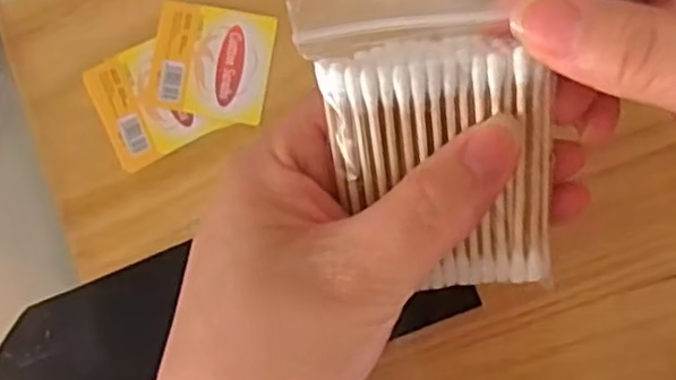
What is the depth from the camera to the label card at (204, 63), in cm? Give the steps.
Opposite edges: (154, 52), (269, 73)
Real size parallel to the image plane ≈ 4.3 cm
Size in the image = sqrt((269 - 154)^2 + (73 - 52)^2) = 117 px
Focal length ≈ 760 px
Distance from the camera = focal length * real size / size in the image = 760 * 4.3 / 117 = 27.9 cm
